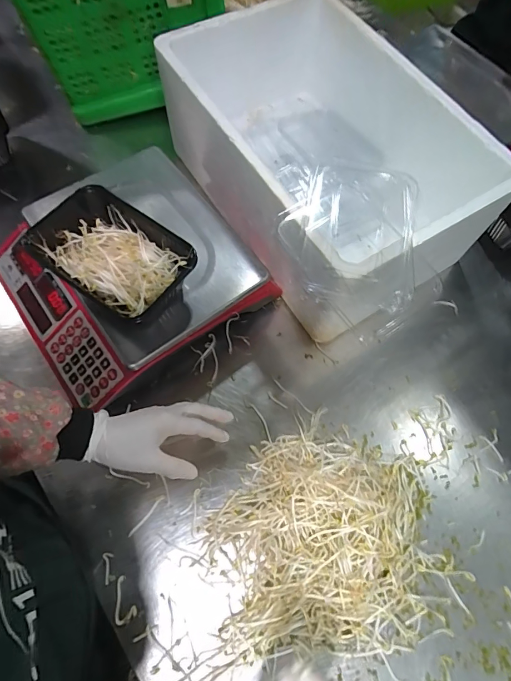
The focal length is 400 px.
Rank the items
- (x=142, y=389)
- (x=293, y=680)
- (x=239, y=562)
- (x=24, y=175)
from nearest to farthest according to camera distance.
(x=293, y=680), (x=239, y=562), (x=142, y=389), (x=24, y=175)

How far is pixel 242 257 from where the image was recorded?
540 millimetres

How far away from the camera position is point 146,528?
514mm

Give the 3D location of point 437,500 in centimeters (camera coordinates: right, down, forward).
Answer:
(24.2, 21.2, 52.9)

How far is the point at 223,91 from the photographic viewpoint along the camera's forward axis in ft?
2.345

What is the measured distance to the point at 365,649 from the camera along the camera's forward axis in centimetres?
46.6

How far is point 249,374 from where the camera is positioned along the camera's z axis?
0.587 m

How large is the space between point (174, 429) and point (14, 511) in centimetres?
18.9

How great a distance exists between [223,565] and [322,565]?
0.390ft

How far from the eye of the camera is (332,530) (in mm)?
494

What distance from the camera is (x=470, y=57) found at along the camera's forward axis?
807 mm

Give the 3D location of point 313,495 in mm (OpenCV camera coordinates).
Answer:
(74, 192, 503)

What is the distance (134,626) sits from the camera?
1.560 ft

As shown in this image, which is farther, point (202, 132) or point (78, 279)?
point (202, 132)

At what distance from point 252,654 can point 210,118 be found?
2.195 ft

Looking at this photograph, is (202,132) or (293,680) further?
(202,132)

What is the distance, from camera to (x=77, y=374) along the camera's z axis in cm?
53.7

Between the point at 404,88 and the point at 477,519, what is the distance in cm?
62.3

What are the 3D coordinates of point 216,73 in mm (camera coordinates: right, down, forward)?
(-67, -463, 674)

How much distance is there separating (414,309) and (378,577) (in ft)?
1.229

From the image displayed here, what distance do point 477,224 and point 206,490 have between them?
0.519 meters

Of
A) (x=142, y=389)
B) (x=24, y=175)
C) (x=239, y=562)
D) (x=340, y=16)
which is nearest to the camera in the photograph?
(x=239, y=562)

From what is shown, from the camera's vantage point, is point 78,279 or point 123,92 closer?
point 78,279
